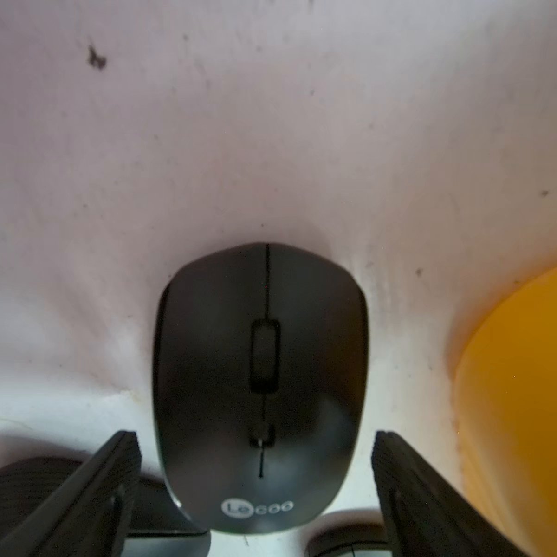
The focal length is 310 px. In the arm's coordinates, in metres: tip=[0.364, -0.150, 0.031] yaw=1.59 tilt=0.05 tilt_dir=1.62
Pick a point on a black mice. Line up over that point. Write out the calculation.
Black mice: at (259, 351)
Where the gripper would land: (252, 449)
Gap right in the picture ≈ 0.002 m
Gap up in the picture ≈ 0.037 m
Picture right, in the arm's axes = (cos(yaw), sin(yaw)) = (cos(1.59), sin(1.59)) = (-0.019, 1.000)
Picture up, in the arm's axes = (-sin(yaw), cos(yaw)) = (-1.000, -0.019)
Move = gap right * picture right + gap up * picture up = 0.002 * (-0.019, 1.000) + 0.037 * (-1.000, -0.019) = (-0.037, 0.001) m
New position = tip + move = (0.364, -0.150) + (-0.037, 0.001) = (0.327, -0.149) m
Distance to move = sqrt((-0.037)^2 + 0.001^2) = 0.037 m
Lined up already (within 0.02 m)? 0.037 >= 0.02, so no
